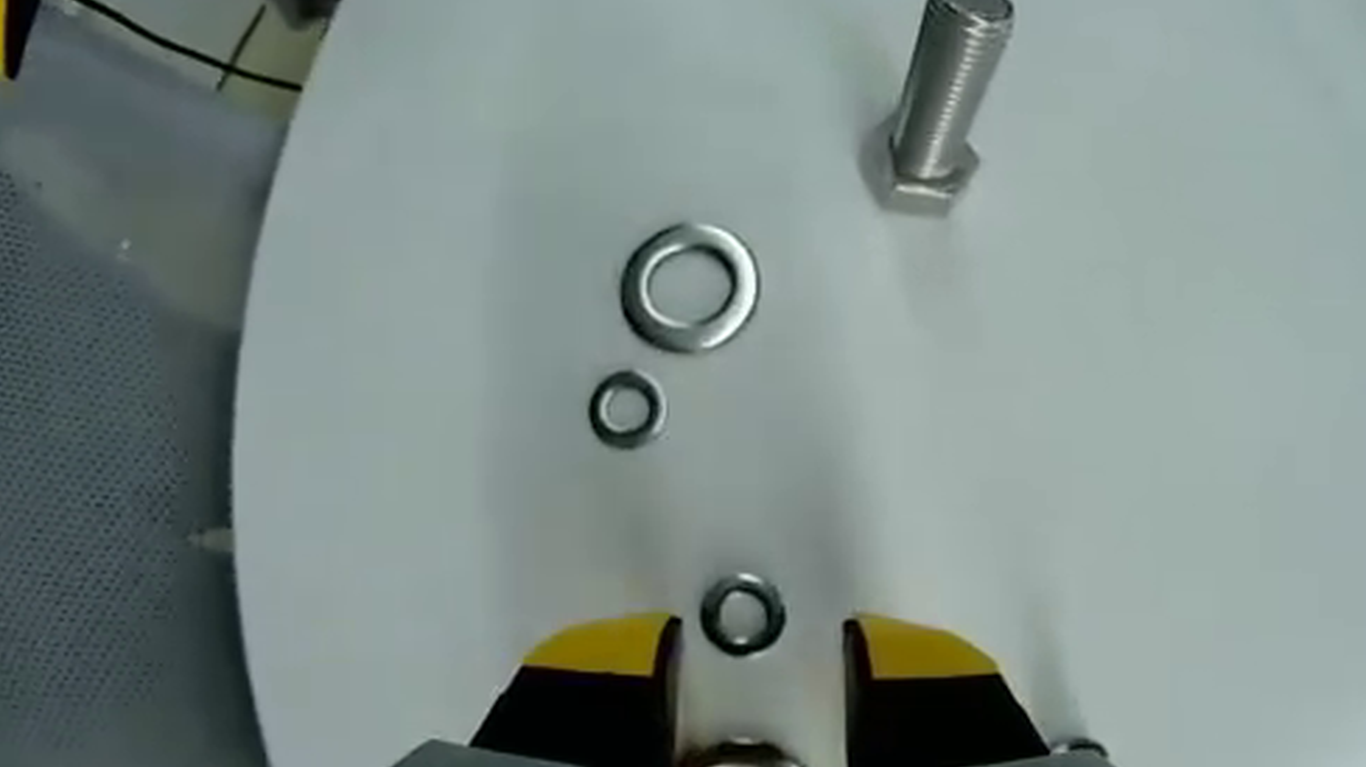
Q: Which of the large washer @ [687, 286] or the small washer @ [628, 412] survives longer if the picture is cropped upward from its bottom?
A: the large washer
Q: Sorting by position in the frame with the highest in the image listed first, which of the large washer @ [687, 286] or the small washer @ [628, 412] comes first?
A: the large washer
